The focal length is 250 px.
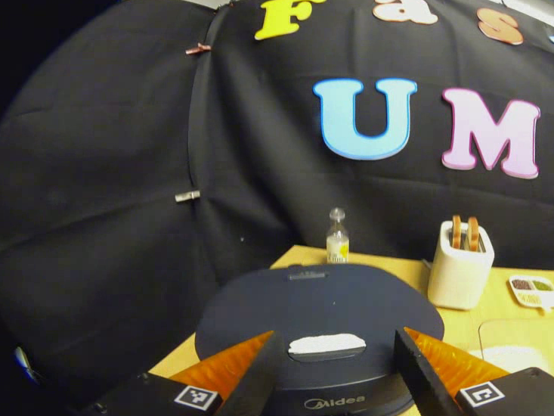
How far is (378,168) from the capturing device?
2.254ft

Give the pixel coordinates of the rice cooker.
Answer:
[317, 333]

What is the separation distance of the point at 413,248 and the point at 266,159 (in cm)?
59.6

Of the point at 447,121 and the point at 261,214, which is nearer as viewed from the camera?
the point at 447,121

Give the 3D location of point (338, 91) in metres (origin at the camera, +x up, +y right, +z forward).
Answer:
(0.432, 0.173, 0.683)

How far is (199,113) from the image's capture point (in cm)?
86.0

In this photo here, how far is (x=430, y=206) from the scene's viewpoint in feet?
2.070

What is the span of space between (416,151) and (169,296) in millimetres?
1011

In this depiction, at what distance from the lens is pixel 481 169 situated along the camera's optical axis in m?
0.530

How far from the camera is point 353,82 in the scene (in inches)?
25.78

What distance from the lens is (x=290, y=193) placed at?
798 millimetres

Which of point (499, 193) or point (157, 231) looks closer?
point (499, 193)

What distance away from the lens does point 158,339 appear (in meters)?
0.704

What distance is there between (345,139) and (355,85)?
0.212 metres

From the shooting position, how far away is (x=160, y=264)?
2.547 ft

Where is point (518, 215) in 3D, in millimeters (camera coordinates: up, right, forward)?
(-1, 757, 484)

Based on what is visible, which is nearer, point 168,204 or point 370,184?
point 370,184

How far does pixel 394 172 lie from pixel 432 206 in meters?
0.172
